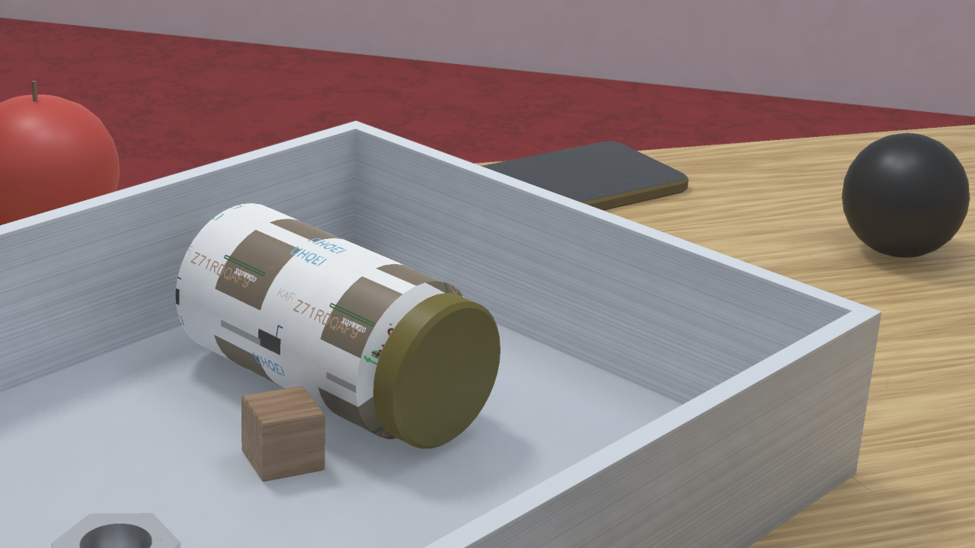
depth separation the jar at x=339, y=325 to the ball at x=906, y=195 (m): 0.201
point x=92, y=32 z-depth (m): 4.495
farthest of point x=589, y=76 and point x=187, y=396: point x=589, y=76
